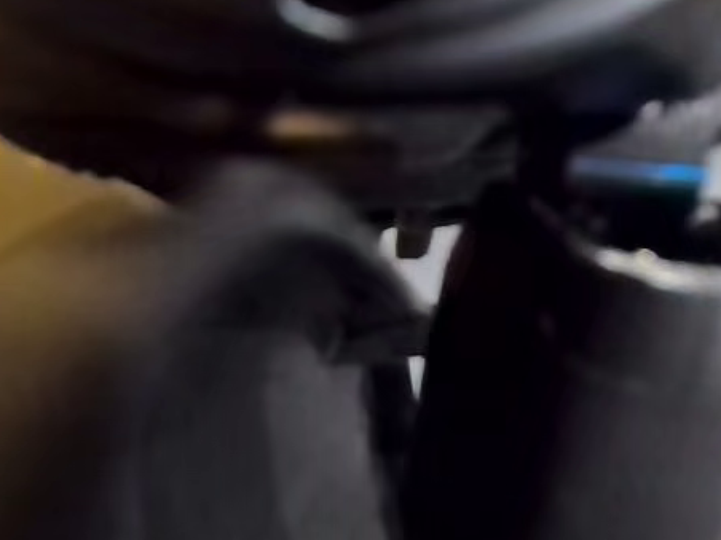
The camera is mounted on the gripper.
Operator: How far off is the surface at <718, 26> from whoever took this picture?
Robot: 4.9 cm
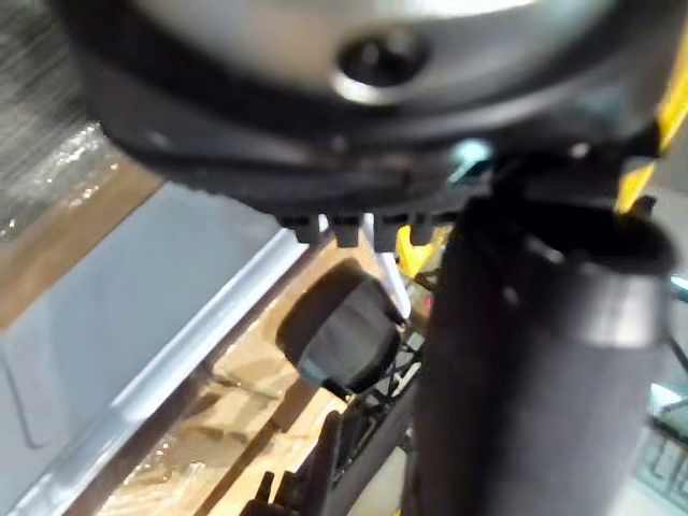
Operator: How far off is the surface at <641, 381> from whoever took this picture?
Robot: 4.5 cm
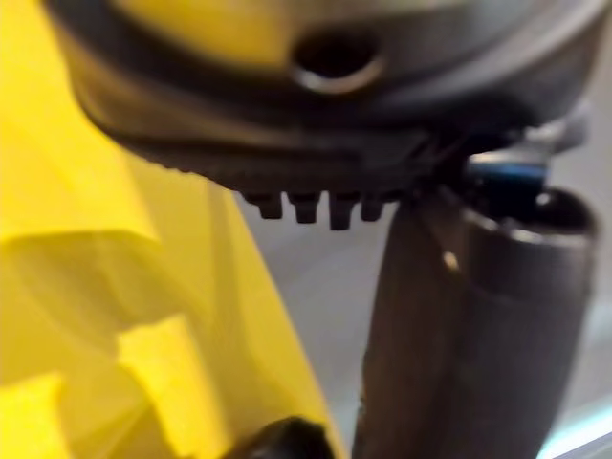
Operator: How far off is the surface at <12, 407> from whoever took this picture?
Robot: 10.3 cm
